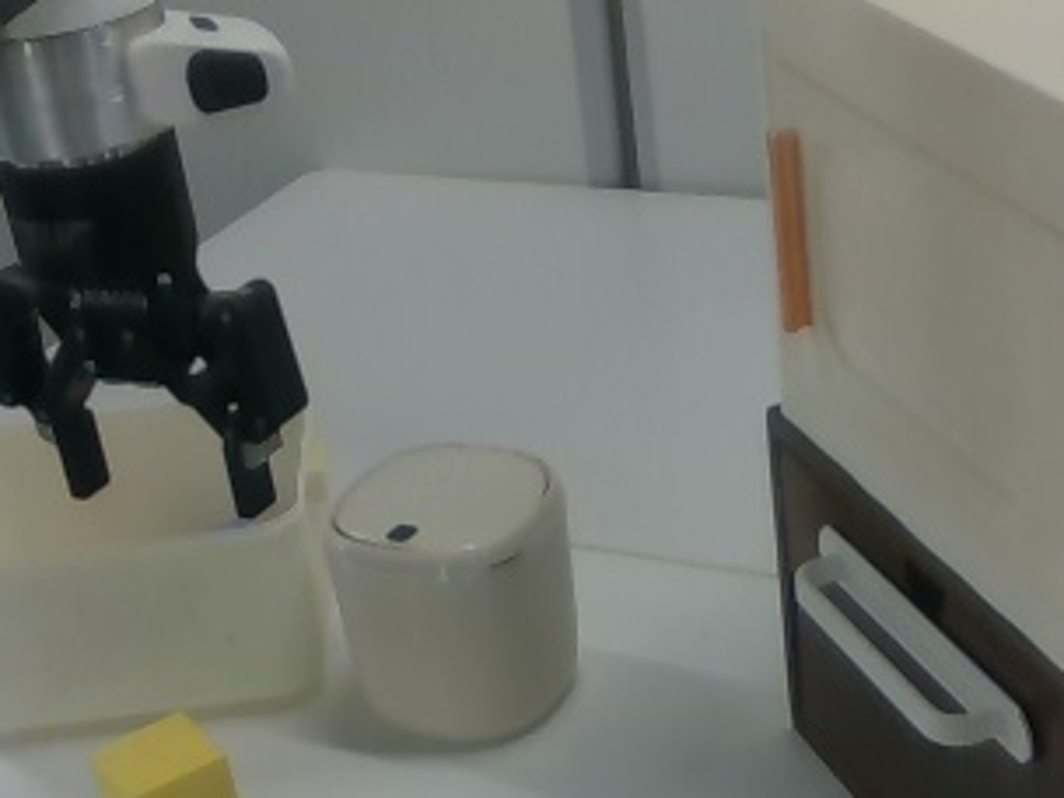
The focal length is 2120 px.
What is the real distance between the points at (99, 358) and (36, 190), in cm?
8.9
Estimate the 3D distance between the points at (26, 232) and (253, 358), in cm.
10.3
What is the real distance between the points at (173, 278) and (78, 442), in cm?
11.6
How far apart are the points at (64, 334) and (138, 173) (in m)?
0.09
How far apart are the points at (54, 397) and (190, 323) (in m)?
0.09
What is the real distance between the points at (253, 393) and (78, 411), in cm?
11.5
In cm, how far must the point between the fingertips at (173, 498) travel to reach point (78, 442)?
5.0
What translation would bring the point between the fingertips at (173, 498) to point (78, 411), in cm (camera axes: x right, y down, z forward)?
-4.3, -4.0, 0.3
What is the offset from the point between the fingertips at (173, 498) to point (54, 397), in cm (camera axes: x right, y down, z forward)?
-4.9, -4.3, -1.7
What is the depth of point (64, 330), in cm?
90.0
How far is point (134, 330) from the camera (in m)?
0.88
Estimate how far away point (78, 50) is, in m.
0.81
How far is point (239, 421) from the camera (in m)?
0.90
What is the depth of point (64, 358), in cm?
91.2
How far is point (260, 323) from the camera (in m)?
0.88
